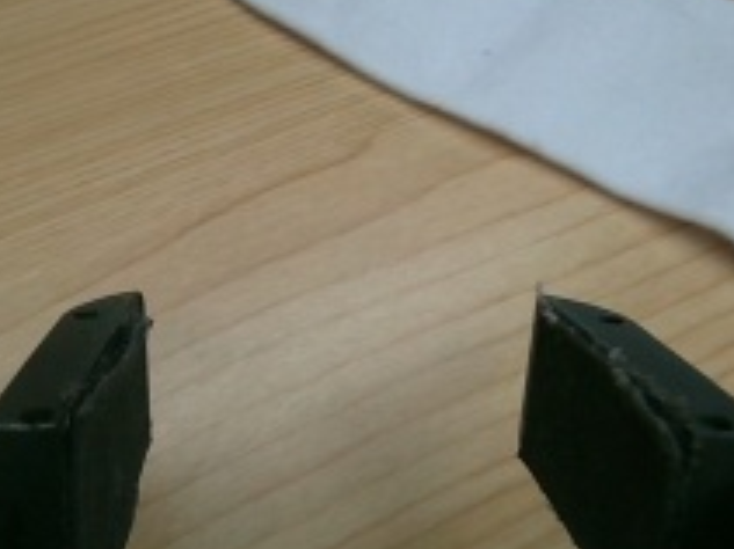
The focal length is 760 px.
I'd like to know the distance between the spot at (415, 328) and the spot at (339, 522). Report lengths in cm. Somewhere around 4cm.
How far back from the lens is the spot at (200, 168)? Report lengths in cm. It's 15cm away.
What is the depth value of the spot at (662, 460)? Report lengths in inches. Close to 3in.
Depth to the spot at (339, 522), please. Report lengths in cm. About 12cm from the camera.
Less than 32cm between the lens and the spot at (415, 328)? Yes.
